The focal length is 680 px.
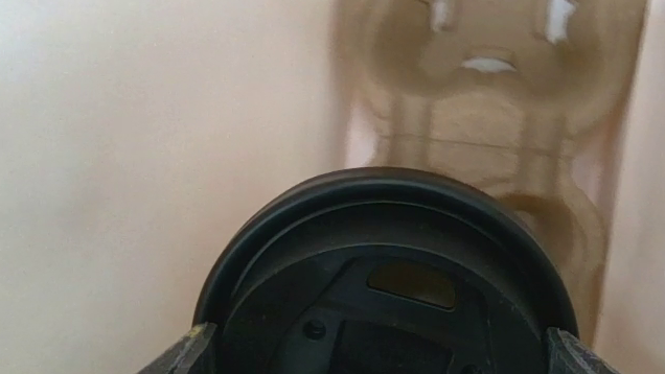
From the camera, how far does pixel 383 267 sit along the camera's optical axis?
0.14m

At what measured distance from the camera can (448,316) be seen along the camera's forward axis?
0.439ft

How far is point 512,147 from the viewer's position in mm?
208

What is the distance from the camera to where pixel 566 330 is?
0.14 meters

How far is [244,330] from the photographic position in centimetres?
13.8

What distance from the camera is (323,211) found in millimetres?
144

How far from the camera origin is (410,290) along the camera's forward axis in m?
0.14

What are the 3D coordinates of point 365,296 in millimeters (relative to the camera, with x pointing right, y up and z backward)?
(7, -22, -135)

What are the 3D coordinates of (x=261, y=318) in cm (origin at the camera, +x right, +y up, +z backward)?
(-1.4, -2.7, -13.7)

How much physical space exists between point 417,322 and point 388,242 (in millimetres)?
18

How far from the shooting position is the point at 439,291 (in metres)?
0.14
